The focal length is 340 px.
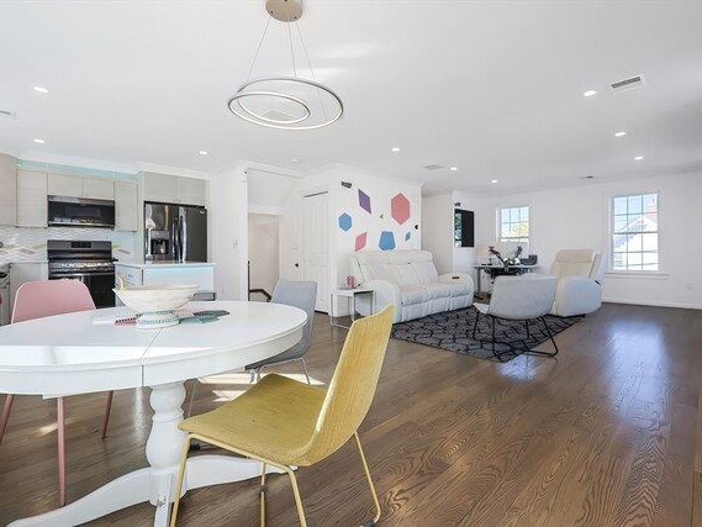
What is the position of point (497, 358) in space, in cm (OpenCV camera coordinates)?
(144, 93, 328)

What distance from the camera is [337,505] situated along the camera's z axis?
56.0 inches

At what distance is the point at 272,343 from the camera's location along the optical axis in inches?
50.7

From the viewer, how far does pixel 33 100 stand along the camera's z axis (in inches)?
132

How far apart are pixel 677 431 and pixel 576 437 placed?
606 mm

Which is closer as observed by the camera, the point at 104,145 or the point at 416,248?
the point at 104,145

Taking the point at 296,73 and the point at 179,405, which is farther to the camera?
the point at 296,73

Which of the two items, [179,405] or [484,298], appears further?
[484,298]

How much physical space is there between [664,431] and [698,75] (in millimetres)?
2826

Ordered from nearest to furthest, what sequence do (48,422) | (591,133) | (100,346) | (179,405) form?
(100,346), (179,405), (48,422), (591,133)

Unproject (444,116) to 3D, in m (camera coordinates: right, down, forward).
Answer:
(1.00, -1.55, 3.57)

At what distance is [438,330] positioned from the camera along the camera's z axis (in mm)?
4485

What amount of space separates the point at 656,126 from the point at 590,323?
8.60 ft

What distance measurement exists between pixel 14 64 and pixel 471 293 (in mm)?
6217

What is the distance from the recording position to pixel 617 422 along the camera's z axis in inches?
78.7

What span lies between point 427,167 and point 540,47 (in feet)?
11.2

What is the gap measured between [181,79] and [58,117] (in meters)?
1.89

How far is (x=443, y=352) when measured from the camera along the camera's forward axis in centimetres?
355

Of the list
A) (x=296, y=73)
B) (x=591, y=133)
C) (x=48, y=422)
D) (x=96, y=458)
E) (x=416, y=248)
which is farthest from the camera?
(x=416, y=248)

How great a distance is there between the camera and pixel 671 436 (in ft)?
5.99

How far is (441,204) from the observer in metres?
7.96

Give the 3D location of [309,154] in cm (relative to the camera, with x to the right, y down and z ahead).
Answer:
(-59, -157, 500)

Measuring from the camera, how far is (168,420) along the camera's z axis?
57.0 inches
